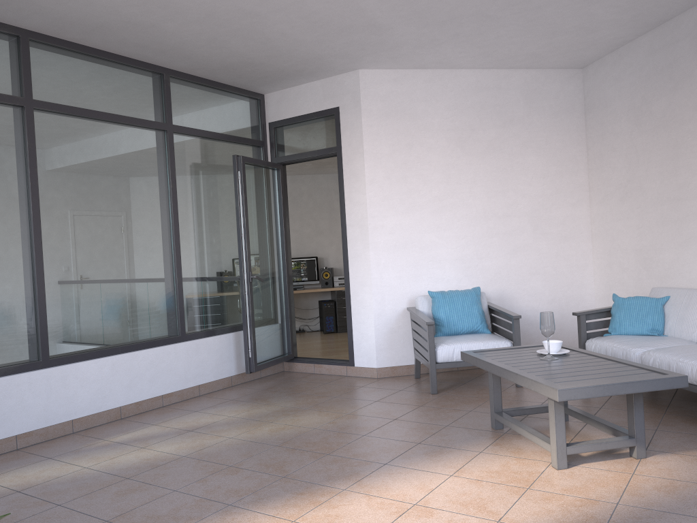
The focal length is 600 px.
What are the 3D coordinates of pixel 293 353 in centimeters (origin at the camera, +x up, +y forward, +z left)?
(-95, 621, 57)

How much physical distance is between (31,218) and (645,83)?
5.01 metres

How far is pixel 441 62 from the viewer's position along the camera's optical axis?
5.58 meters

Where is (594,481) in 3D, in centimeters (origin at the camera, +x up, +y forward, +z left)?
(-107, 295, -120)

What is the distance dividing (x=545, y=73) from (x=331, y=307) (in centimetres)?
523

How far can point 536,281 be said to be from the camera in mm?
5968

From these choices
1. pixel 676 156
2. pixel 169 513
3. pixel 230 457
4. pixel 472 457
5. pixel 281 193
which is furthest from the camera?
pixel 281 193

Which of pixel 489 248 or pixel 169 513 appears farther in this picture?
pixel 489 248

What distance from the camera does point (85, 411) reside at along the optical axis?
14.7ft

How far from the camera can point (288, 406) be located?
15.7 ft

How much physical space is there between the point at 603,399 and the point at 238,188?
3.52 meters

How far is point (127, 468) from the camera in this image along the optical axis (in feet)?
11.6

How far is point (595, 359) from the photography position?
3.59 m

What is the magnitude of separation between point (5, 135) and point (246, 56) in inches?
77.9

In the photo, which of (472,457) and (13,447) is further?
(13,447)

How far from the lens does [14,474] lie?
3.56 m

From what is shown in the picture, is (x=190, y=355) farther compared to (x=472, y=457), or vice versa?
(x=190, y=355)

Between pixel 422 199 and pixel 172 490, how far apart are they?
3545mm

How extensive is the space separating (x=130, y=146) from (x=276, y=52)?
56.6 inches

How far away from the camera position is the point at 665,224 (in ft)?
16.5

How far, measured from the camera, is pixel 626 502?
8.80 ft

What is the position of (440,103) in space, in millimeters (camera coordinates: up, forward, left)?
(1517, 5787, -878)

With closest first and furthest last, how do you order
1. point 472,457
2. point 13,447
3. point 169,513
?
point 169,513 < point 472,457 < point 13,447
